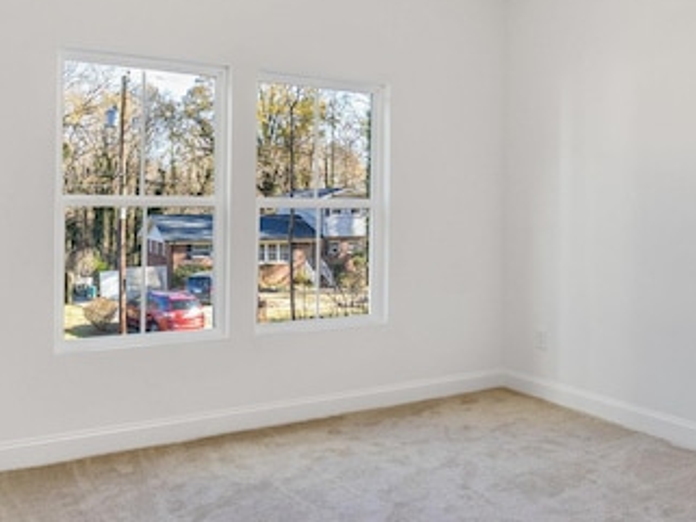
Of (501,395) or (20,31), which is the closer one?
(20,31)

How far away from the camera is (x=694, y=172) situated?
146 inches

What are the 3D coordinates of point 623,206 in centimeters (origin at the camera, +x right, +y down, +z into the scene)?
(161, -32, 409)

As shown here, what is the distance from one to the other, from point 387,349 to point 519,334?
993 millimetres

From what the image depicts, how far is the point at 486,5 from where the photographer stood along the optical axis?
15.6 ft

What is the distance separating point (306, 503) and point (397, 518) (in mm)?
400

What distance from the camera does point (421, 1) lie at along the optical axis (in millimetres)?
4493

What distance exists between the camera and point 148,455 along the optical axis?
3.61 metres

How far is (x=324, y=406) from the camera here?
4.27 m

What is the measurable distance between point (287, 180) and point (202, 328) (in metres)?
0.99

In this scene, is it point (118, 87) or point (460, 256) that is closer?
point (118, 87)

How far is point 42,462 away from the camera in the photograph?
11.4 ft

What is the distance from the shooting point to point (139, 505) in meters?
3.03

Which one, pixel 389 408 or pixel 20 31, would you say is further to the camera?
pixel 389 408

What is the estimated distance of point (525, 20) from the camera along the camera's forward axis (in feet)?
15.4

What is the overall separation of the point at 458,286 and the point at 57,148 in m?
2.65

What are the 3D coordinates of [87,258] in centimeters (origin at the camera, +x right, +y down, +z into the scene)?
(-133, -2, 364)

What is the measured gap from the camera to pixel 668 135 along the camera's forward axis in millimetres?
3821

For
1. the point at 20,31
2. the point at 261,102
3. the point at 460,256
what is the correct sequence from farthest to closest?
the point at 460,256, the point at 261,102, the point at 20,31

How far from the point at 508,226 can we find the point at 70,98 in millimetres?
2931

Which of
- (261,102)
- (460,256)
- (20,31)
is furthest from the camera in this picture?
(460,256)

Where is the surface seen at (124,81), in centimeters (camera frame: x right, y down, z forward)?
(-117, -95, 367)

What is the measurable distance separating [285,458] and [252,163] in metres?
1.60
